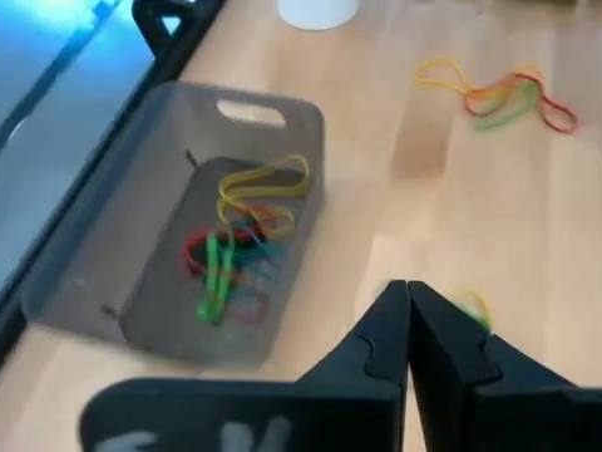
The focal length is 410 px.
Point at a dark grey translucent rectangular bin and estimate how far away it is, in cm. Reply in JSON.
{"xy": [108, 289], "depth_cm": 29.7}
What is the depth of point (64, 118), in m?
1.582
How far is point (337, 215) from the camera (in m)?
0.349
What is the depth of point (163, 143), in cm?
32.8
